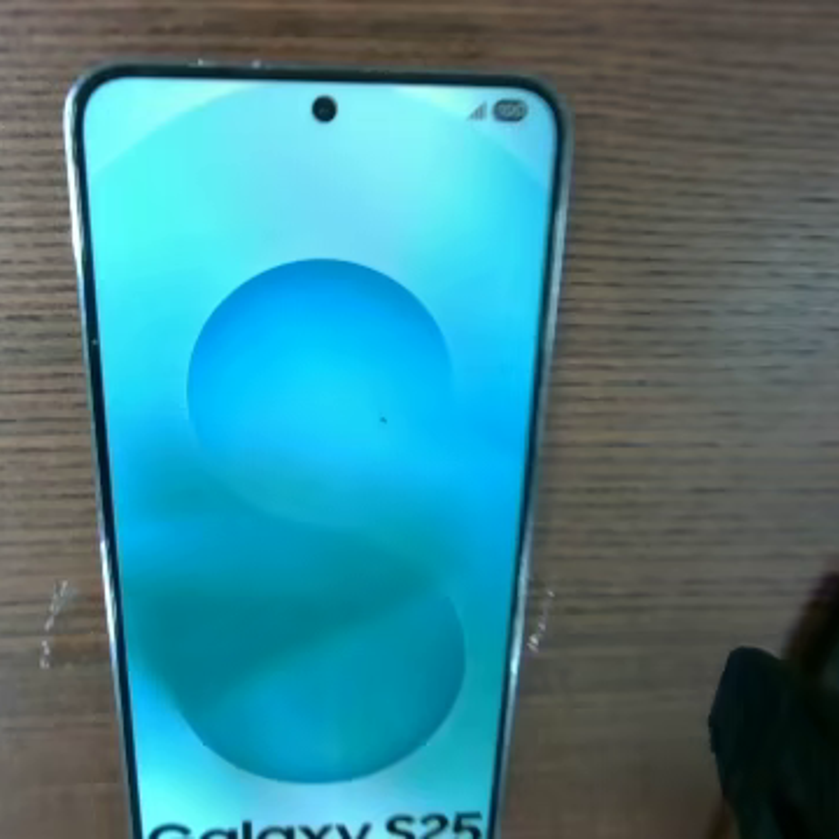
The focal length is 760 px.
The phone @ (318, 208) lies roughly 7 centimeters from the fingertips.
